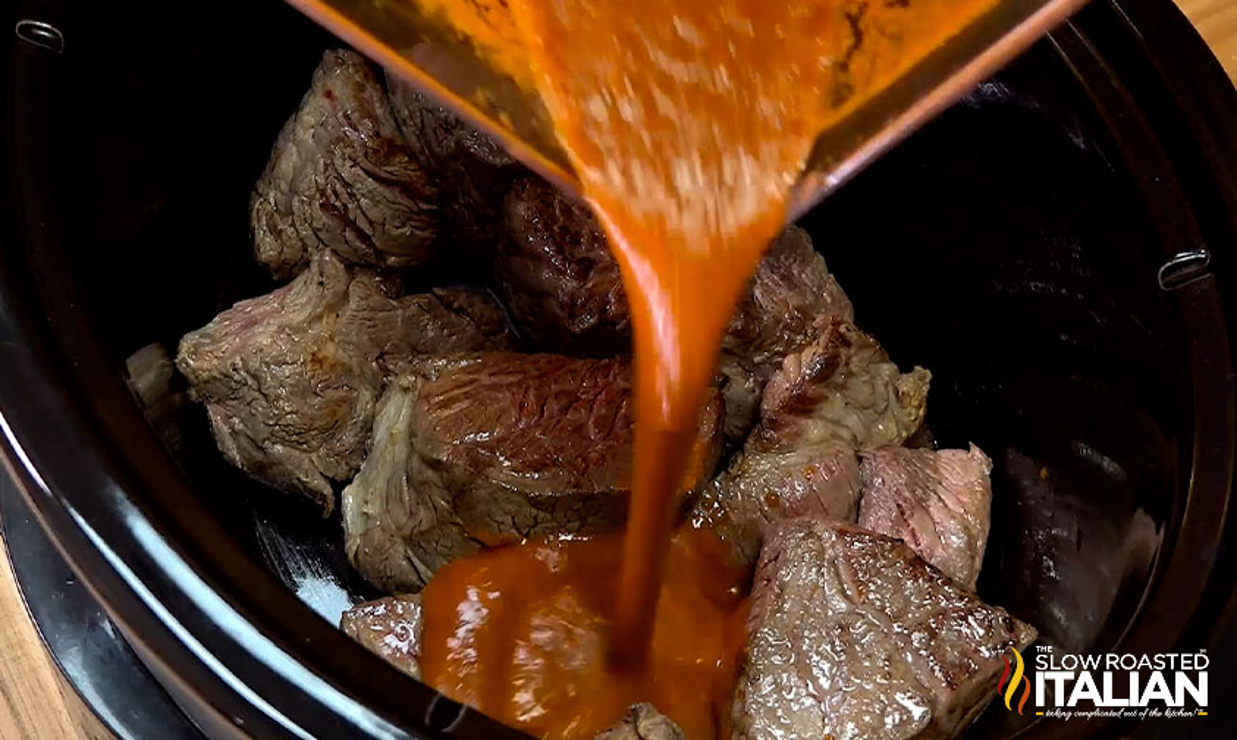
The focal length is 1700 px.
**Need depth of the spot at x=1027, y=564 from the camera. Answer in a sentence.**
I'd say 40.6 centimetres.

**is the camera less than 91 centimetres away from the beef chunk at x=496, y=461
True or false?**
True

**How far is the beef chunk at x=496, y=461 located from the spot at x=612, y=348? Tell me briefly.**
Straight line: 5.3 centimetres.

**How far is the spot at x=891, y=458 from the spot at x=269, y=353? Tell me briefly.**
Best guess: 15.2 centimetres.

**Quick one: depth of the spot at x=891, y=458? Tell me briefly.**
Roughly 41.3 centimetres.

**Give me the range from the camera to the spot at x=269, y=353. Answer in a sentence.**
It's roughly 40.7 centimetres from the lens.

